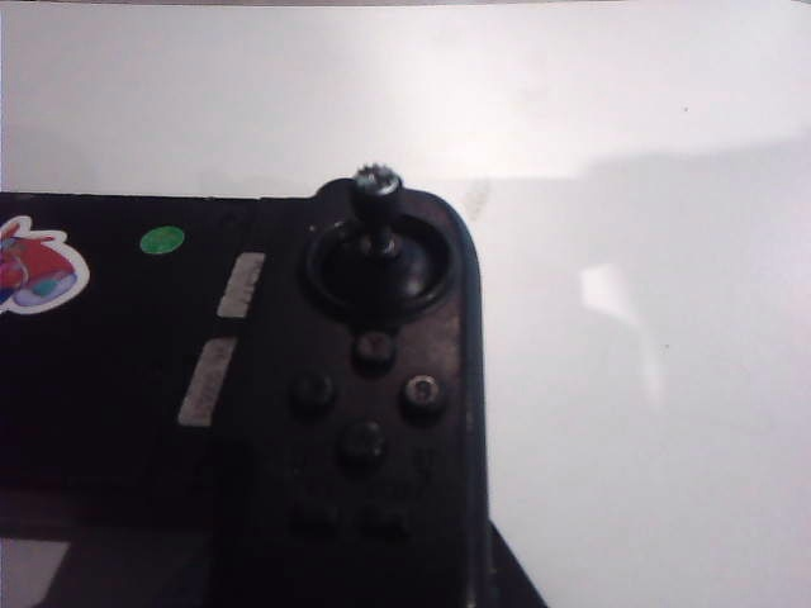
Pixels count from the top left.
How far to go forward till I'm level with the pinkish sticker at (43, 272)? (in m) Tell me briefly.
0.053 meters in the pointing direction.
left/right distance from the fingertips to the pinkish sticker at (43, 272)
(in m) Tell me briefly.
Should be 0.077 meters to the left.
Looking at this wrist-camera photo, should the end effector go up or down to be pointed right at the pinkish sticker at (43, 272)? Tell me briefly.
I'd say up.
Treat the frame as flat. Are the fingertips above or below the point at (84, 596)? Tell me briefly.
In the frame, the fingertips are above the point at (84, 596).
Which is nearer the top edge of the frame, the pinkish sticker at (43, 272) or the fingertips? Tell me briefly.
The pinkish sticker at (43, 272) is closer to the top edge than the fingertips.
